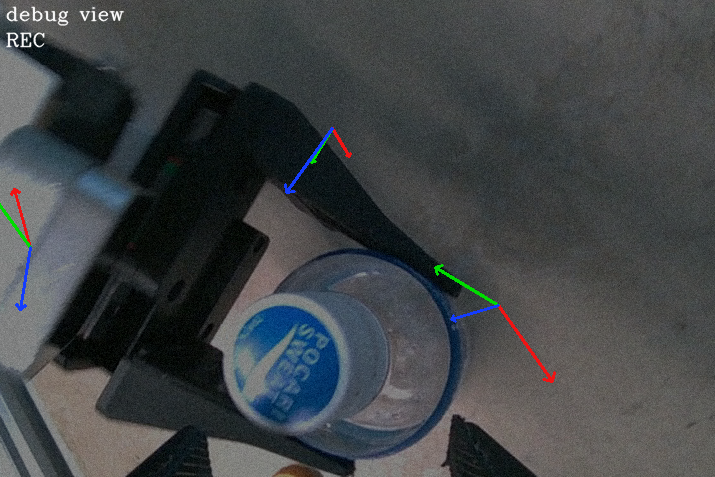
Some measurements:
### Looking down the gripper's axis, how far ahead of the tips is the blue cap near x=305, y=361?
around 1.1 cm

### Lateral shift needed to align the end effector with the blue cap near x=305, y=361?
left: 0.5 cm

